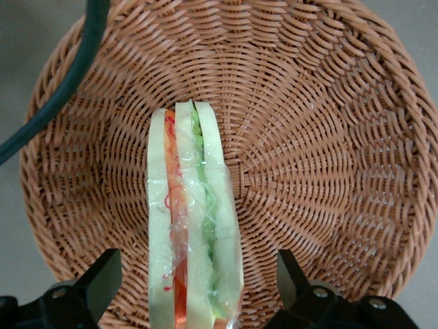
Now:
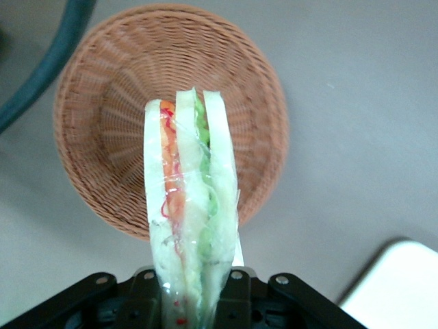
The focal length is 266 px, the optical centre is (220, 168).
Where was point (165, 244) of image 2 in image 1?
moved
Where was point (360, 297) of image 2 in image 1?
out of view
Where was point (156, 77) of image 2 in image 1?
[213, 88]
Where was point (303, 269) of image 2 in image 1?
out of view
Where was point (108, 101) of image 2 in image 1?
[122, 111]
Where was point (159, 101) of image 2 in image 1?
moved
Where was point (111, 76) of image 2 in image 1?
[137, 72]
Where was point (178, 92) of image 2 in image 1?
moved
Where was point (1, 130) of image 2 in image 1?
out of view
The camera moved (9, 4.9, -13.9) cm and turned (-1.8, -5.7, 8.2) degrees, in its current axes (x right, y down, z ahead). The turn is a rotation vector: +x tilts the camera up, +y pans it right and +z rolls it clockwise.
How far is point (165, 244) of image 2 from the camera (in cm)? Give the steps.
Match in image 1: it moved, so can't triangulate
Depth ≈ 11.5 cm
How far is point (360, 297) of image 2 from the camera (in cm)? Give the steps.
Match in image 1: out of view, so can't triangulate
Depth ≈ 39.5 cm
